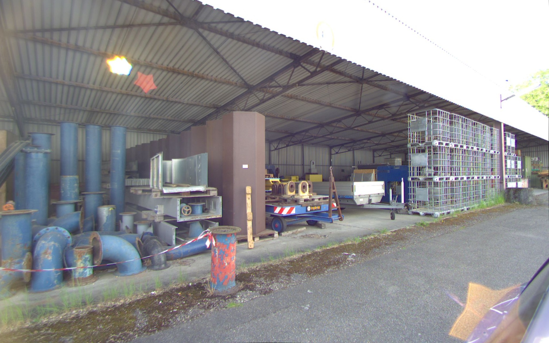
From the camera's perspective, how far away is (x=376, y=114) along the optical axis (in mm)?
17507

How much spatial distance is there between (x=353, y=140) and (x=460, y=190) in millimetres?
15570

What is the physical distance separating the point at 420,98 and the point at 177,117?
13.1 metres

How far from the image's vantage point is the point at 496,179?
46.9 feet

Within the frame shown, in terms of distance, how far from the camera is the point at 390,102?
1490 cm

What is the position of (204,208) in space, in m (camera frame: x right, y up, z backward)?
(-1.36, -0.79, -5.78)

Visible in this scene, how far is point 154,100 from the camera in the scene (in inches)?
504

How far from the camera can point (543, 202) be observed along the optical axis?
13.2 m

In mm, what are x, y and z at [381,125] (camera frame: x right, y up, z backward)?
(8335, 3081, -21317)

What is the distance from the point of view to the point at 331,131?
21903 millimetres

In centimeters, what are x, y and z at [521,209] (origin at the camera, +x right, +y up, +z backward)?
(980, -157, -1109)

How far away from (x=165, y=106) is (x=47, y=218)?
9124 millimetres

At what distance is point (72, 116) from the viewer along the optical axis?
14.2 m

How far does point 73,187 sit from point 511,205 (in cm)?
1587

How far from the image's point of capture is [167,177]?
7300mm

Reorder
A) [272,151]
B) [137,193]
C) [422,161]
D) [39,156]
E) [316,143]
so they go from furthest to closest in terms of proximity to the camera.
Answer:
[316,143], [272,151], [422,161], [137,193], [39,156]

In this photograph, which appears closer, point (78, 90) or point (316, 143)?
point (78, 90)

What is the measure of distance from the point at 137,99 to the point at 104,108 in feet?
7.04

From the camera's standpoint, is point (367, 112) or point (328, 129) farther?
point (328, 129)

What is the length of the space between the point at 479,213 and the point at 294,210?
7.41 metres

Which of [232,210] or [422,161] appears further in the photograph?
[422,161]

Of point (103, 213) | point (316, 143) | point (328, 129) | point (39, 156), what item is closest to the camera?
point (39, 156)

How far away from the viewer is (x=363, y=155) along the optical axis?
102 ft
